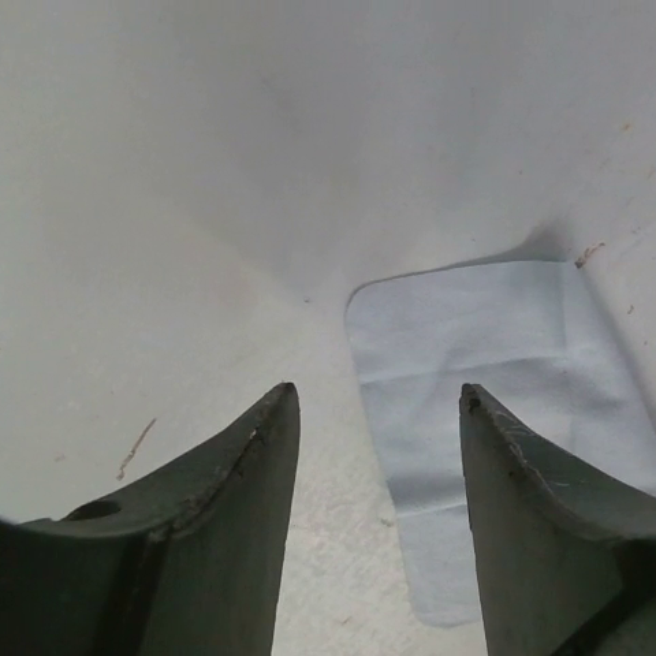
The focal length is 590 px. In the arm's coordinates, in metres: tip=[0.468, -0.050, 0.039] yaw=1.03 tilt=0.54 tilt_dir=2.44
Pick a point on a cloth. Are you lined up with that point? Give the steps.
Cloth: pixel (495, 327)
Where the gripper would land: (370, 359)
Offset right in the image ~ 0.037 m
Offset up in the image ~ 0.009 m
Image right, in the arm's axes = (cos(yaw), sin(yaw)) = (cos(1.03), sin(1.03)) = (0.515, 0.857)
Image up, in the arm's axes = (-sin(yaw), cos(yaw)) = (-0.857, 0.515)
Move = offset right * image right + offset up * image up = 0.037 * (0.515, 0.857) + 0.009 * (-0.857, 0.515) = (0.011, 0.036) m
Target = tip + move = (0.468, -0.050) + (0.011, 0.036) = (0.479, -0.014) m
Length of the move = sqrt(0.011**2 + 0.036**2) = 0.038 m
Lined up (within 0.02 m)? 0.038 >= 0.02, so no
